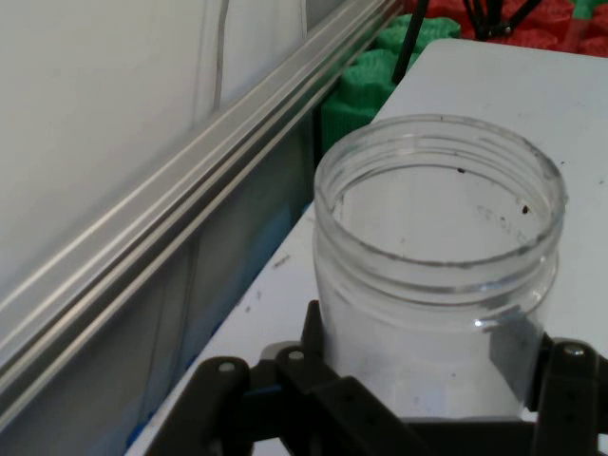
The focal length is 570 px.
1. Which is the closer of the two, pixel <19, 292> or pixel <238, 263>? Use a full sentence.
Looking at pixel <19, 292> and pixel <238, 263>, what sits nearer the lens is pixel <19, 292>.
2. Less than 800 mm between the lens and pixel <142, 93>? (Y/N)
Y
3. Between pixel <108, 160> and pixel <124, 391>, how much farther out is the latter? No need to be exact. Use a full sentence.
Relative to pixel <108, 160>, pixel <124, 391> is further back by 143 mm.
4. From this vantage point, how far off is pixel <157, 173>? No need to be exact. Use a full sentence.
Seen from the camera, pixel <157, 173> lies at a depth of 579 mm.
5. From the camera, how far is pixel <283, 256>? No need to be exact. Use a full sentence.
Pixel <283, 256> is at a depth of 463 mm.
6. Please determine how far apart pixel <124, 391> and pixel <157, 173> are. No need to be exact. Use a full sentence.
A string stretched from pixel <124, 391> to pixel <157, 173> would measure 294 mm.
